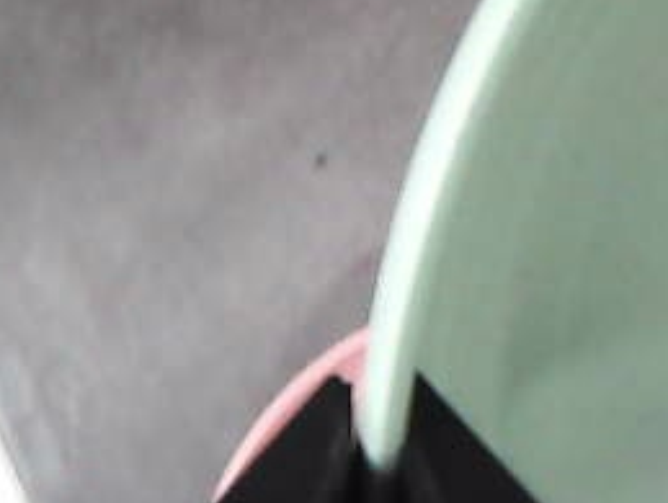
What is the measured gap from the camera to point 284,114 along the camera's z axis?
43.7 centimetres

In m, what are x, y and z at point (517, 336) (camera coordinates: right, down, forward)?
(0.023, 0.011, 0.148)

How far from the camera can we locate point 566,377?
0.157 metres

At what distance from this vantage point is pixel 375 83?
0.429 metres

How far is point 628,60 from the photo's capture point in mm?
145

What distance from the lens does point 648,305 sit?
16.3cm

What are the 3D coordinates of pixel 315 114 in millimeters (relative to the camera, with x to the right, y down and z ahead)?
(-7, -51, 433)

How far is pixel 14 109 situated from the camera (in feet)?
1.550

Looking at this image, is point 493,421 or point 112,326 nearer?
point 493,421

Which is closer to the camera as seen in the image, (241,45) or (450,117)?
(450,117)

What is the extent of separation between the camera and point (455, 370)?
0.139 metres

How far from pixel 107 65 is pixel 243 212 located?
3.54 inches

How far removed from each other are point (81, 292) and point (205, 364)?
0.193 feet

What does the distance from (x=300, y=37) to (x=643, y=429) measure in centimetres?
30.1

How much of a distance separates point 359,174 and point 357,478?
0.318 metres

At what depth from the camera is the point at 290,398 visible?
1.329ft

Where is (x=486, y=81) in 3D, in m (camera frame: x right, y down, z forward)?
(0.014, -0.016, 0.109)

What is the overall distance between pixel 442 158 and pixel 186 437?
0.323m

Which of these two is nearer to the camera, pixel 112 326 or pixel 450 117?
pixel 450 117

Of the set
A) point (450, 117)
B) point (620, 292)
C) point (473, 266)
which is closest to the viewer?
point (450, 117)

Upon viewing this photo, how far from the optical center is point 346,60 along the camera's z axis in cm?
43.5

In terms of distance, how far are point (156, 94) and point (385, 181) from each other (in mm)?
103

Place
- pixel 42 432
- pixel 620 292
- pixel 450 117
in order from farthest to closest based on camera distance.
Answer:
pixel 42 432
pixel 620 292
pixel 450 117
